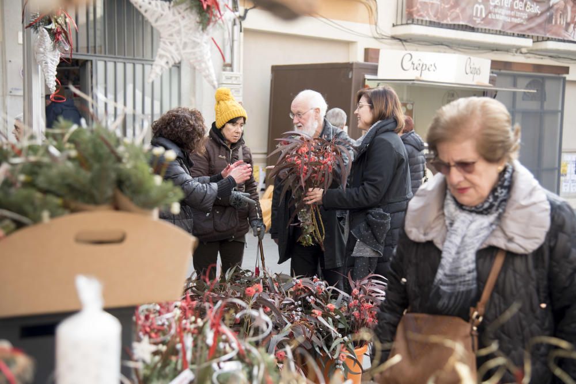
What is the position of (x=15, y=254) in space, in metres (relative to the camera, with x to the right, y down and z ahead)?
(-0.50, 0.12, 1.18)

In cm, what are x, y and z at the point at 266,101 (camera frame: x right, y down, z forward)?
(-33, -138, 987)

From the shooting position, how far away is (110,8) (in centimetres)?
770

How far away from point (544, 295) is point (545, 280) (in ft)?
0.15

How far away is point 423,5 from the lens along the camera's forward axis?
36.2ft

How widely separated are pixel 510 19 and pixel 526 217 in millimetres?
11786

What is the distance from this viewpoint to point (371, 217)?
3982mm

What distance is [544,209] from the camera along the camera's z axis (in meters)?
1.80

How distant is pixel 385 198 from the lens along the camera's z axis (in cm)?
402

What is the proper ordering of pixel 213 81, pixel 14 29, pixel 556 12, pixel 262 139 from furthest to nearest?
pixel 556 12
pixel 262 139
pixel 14 29
pixel 213 81

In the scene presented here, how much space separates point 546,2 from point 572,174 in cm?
397

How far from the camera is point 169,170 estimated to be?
3.75m

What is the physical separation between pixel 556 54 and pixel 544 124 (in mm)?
1536

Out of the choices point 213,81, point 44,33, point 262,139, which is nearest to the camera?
point 213,81

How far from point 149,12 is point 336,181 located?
7.68 feet

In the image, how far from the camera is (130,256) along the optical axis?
49.9 inches

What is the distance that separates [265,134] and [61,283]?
8.82 meters

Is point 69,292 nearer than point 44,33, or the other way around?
point 69,292

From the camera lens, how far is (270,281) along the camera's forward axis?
330 cm

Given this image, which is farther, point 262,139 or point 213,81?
point 262,139

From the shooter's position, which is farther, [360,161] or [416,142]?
[416,142]

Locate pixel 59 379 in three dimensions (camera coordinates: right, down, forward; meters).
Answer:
(-0.40, 0.33, 1.14)

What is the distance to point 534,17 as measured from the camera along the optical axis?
12977 millimetres
